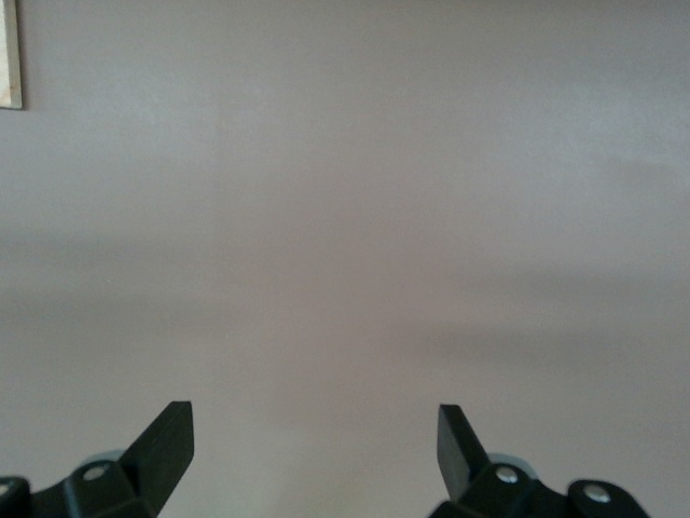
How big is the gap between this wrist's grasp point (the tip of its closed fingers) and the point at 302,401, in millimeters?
427

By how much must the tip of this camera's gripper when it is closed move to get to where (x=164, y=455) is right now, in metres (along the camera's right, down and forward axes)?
(-0.045, 0.000, -0.038)

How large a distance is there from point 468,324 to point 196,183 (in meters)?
0.39

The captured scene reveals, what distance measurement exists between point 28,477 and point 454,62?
810mm

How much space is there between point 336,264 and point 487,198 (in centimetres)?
20.2

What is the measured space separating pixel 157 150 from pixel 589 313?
57.8cm

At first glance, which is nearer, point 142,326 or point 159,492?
point 159,492

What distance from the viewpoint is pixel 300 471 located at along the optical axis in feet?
1.93

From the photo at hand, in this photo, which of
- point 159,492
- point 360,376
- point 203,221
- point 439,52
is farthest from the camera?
point 360,376

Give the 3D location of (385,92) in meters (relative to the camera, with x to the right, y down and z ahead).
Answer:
(0.044, -0.196, 0.485)

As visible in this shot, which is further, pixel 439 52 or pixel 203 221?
pixel 203 221

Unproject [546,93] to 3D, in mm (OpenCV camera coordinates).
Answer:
(230, -194, 481)

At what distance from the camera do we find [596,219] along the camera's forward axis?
50.8cm

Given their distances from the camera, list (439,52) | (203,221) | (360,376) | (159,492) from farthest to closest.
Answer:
(360,376)
(203,221)
(439,52)
(159,492)

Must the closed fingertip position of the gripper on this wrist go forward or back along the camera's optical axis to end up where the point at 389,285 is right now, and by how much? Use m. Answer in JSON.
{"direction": "forward", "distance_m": 0.367}

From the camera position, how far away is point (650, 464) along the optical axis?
572 mm

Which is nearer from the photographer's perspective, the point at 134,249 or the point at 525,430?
the point at 134,249

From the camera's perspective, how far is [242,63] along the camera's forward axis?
19.01 inches

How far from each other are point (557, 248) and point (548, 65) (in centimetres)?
21.6

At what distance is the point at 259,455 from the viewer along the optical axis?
586 millimetres

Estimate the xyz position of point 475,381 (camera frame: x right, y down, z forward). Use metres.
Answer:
(0.171, 0.161, 0.554)

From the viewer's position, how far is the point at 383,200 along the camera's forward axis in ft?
1.67

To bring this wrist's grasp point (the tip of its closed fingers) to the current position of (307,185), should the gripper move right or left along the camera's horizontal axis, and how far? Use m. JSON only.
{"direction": "left", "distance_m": 0.038}

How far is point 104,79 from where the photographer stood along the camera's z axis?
1.609ft

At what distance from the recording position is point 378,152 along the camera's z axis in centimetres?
49.9

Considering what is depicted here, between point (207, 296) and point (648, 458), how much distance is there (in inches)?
25.14

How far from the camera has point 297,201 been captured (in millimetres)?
513
